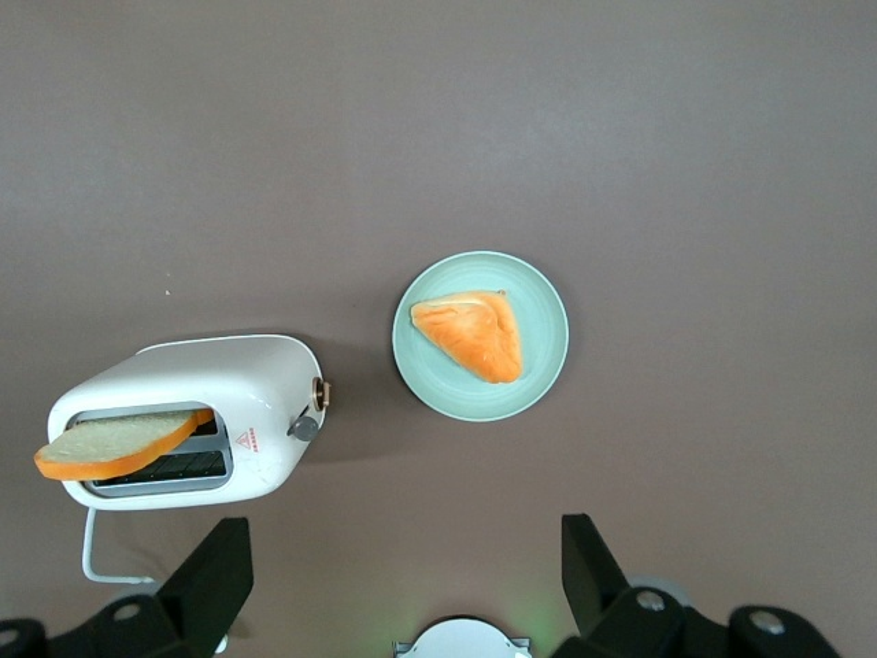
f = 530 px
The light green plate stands 18mm high.
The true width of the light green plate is 202mm.
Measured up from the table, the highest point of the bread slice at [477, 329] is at 47mm.
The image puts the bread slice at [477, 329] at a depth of 576mm.
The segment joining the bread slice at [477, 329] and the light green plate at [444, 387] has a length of 96mm.
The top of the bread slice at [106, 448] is 236mm above the table.
